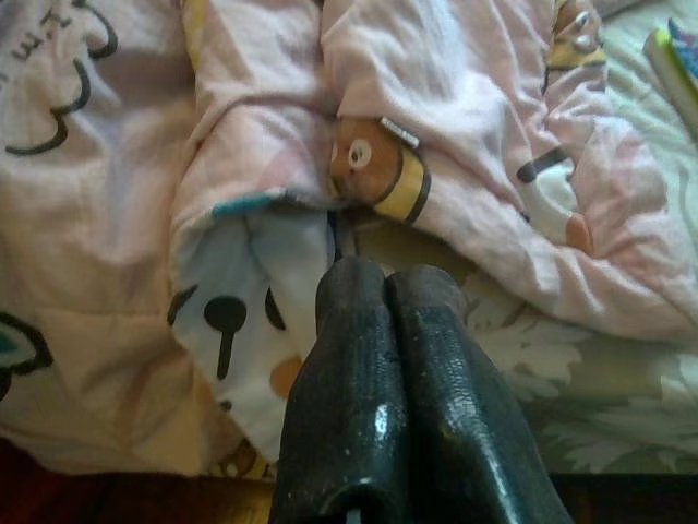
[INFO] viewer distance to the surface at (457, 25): 26.9 cm.
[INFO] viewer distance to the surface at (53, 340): 23.6 cm.
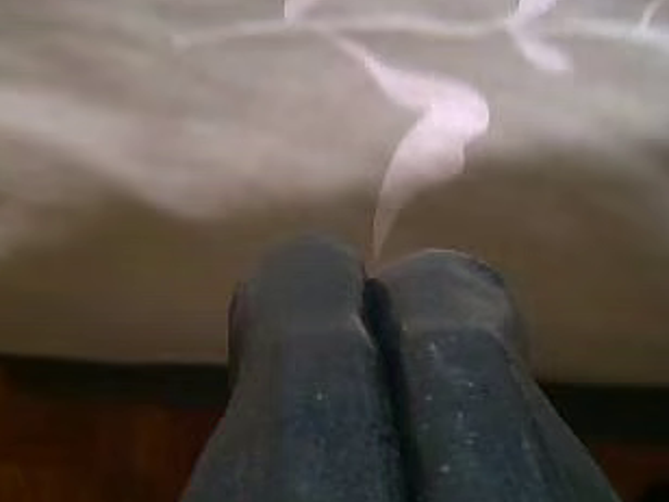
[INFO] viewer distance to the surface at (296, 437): 6.2 cm.
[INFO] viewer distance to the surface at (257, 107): 24.4 cm.
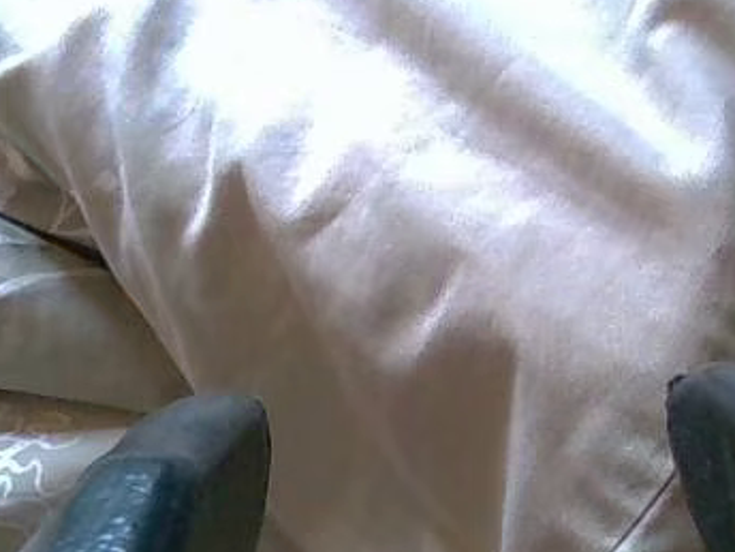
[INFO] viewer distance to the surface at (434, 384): 19.3 cm.
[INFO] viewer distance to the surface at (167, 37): 25.0 cm.
